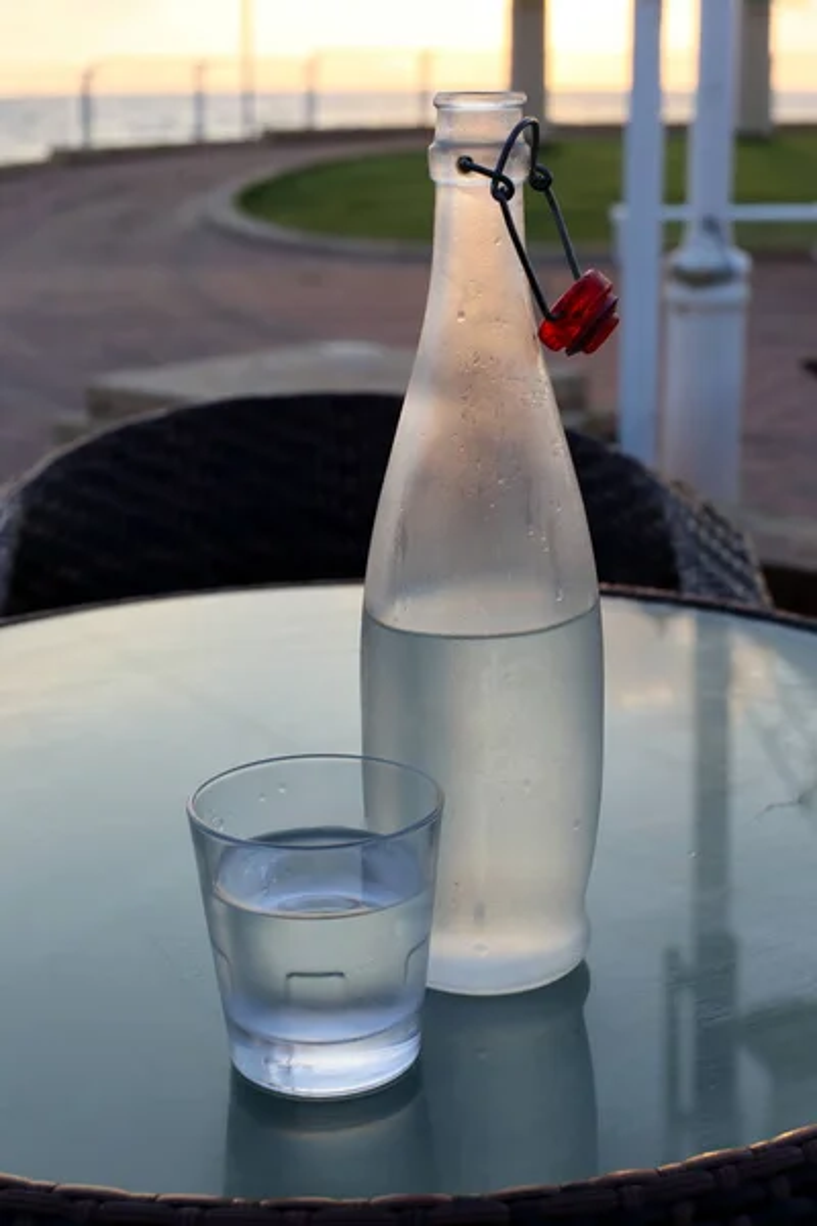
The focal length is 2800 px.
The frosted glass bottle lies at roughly 0.973 m from the camera.
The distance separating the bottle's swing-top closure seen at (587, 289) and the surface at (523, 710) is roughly 0.145 m.
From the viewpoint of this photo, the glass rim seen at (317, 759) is 0.976 m away.
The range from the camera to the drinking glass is 0.887 m.
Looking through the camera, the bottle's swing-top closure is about 0.955 m away.
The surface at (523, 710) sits 0.962 m from the camera.
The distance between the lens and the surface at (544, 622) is 0.972 m.
